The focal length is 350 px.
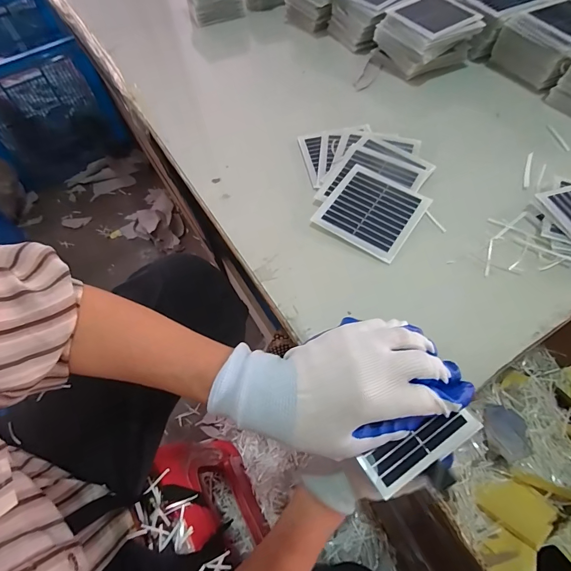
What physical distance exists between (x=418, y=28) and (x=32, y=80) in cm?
153.5

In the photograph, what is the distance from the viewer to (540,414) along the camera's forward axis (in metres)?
0.702

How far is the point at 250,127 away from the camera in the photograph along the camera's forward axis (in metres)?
0.822

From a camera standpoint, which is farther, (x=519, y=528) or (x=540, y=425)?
(x=540, y=425)

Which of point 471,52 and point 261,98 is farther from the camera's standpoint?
point 261,98

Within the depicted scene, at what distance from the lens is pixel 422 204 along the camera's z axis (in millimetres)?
371

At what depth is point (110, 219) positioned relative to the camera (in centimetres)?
150.3

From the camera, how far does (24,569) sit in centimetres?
20.9

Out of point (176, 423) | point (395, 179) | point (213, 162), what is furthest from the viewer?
point (176, 423)

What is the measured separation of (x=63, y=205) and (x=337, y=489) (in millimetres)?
1706

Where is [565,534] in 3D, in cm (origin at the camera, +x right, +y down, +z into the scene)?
(48.8, 43.4, 60.6)

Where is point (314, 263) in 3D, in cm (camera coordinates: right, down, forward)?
(3.0, -2.3, 35.5)

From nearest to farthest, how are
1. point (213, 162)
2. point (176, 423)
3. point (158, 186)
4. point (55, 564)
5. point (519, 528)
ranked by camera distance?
point (55, 564) → point (519, 528) → point (213, 162) → point (176, 423) → point (158, 186)

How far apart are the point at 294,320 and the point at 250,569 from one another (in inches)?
8.54

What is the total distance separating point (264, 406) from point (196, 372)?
56 millimetres

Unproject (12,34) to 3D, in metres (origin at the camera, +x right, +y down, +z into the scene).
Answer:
(-1.400, -1.284, 1.782)

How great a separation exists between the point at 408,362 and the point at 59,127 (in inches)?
72.20

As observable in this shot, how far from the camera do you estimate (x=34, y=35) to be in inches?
72.66

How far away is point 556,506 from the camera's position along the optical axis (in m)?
0.608

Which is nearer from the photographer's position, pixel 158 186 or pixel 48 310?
pixel 48 310

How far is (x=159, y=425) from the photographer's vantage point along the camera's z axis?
1.450ft

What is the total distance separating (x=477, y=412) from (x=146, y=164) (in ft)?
5.259

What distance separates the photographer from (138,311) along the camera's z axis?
0.946 feet
